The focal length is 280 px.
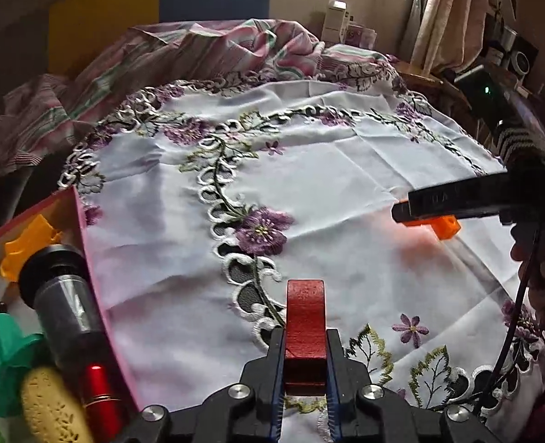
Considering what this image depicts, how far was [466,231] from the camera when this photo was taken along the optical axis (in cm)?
26.9

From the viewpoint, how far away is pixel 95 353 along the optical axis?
4.85 inches

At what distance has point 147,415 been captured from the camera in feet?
0.19

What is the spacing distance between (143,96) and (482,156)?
0.65 metres

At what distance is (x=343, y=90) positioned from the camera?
1.685 ft

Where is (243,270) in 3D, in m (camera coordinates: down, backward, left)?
(0.037, -0.211, 0.022)

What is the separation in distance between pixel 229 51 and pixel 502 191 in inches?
21.00

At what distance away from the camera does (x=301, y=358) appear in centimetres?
8.9

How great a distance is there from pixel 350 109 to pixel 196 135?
0.28 meters

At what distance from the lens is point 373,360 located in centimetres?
15.9

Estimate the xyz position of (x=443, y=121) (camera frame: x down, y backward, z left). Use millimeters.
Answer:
(-248, -532, -380)

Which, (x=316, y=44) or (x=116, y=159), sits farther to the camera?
(x=316, y=44)

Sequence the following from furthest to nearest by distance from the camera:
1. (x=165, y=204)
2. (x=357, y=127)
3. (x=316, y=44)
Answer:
(x=316, y=44)
(x=357, y=127)
(x=165, y=204)

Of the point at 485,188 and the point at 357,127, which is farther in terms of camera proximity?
the point at 357,127

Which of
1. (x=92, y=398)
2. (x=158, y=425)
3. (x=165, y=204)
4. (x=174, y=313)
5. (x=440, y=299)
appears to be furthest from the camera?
(x=165, y=204)

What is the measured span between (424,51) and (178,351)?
168.4 cm

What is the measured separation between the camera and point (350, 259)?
227 millimetres

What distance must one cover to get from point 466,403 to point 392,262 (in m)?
0.14

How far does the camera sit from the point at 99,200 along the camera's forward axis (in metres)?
0.26

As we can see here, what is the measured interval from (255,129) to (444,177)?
0.28m

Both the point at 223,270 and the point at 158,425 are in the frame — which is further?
the point at 223,270

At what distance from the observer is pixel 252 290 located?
19.7 centimetres

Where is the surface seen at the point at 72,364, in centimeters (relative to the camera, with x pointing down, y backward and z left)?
(7.3, -11.5, 11.8)
